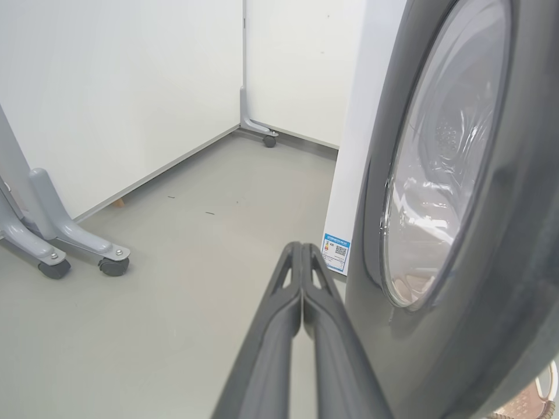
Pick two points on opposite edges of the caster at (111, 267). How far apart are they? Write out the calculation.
Physical size ≈ 6.7 cm
Edges: (98, 267), (127, 267)
Apparent size = 127 − 98 = 29 px
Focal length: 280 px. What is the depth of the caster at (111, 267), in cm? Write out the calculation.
Depth = focal length × physical size / apparent size = 280 × 6.7 / 29 = 64.7 cm
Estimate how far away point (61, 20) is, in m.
0.54
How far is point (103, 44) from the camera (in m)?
0.64
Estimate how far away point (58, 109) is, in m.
0.60
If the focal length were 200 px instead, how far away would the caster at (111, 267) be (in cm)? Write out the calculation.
Depth = focal length × physical size / apparent size = 200 × 6.7 / 29 = 46.2 cm
